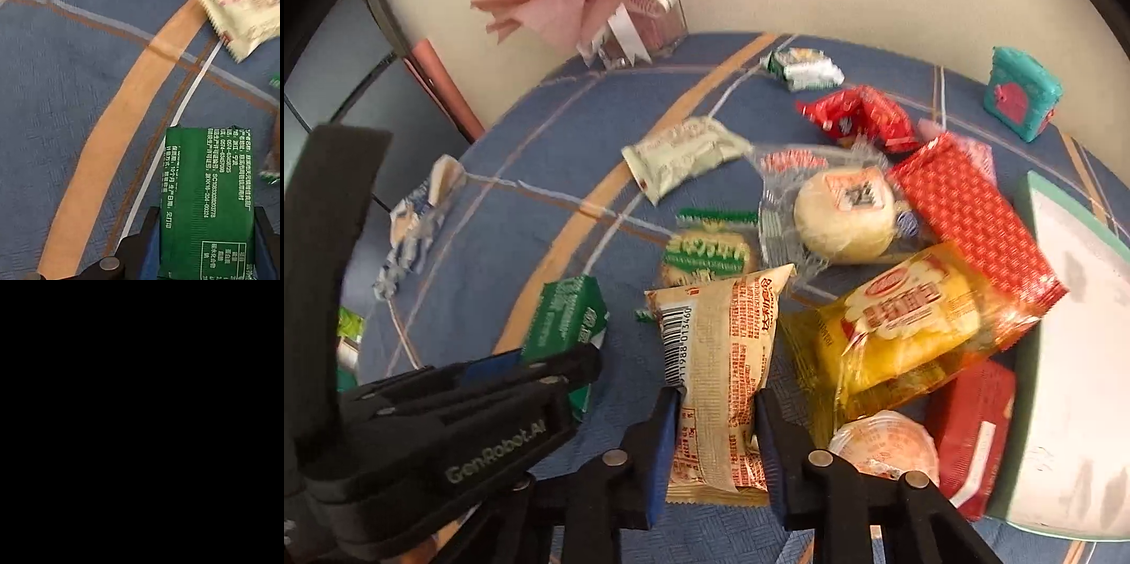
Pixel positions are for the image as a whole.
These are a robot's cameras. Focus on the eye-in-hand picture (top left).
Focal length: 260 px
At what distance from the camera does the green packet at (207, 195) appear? 4.2 inches
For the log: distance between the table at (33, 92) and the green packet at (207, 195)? 4.7 inches
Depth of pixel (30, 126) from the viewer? 5.7 inches
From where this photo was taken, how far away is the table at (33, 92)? 6.1 inches
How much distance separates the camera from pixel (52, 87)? 6.0 inches
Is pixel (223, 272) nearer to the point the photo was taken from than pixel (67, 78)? yes
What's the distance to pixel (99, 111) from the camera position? 5.7 inches
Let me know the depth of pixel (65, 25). 6.7 inches
